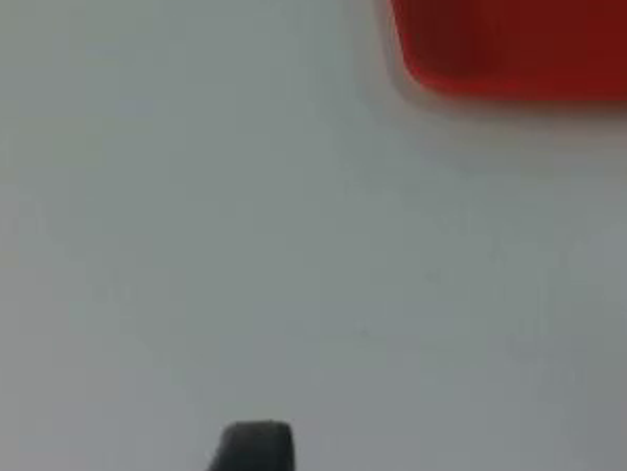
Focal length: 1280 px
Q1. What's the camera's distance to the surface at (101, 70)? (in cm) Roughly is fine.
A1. ~55 centimeters

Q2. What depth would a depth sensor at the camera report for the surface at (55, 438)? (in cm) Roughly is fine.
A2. ~44 centimeters

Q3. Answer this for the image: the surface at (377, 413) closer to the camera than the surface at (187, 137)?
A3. yes

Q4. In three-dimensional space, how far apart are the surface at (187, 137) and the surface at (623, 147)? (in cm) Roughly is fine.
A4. ~17 centimeters

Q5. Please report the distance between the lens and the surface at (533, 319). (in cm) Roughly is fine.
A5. ~46 centimeters

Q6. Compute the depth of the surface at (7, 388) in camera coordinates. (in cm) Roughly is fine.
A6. ~46 centimeters

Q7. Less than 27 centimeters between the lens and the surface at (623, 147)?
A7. no

